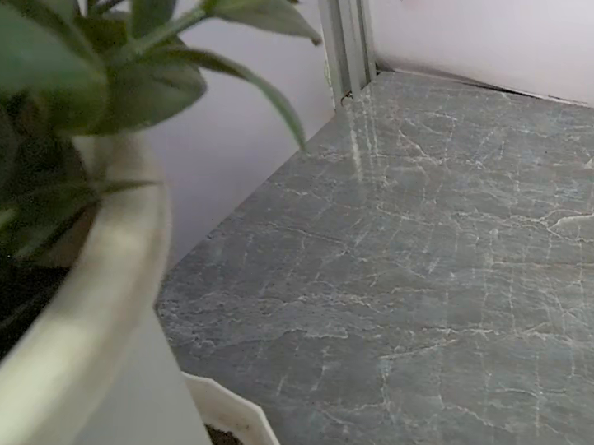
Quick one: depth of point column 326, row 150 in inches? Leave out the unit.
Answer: 15.9
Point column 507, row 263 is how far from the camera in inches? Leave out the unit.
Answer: 11.1
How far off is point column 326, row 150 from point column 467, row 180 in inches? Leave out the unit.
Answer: 4.1
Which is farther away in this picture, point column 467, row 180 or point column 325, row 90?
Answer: point column 325, row 90
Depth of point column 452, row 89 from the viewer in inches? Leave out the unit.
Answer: 17.5
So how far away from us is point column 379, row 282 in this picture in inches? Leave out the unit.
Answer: 11.5
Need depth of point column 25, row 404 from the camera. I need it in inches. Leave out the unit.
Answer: 3.3
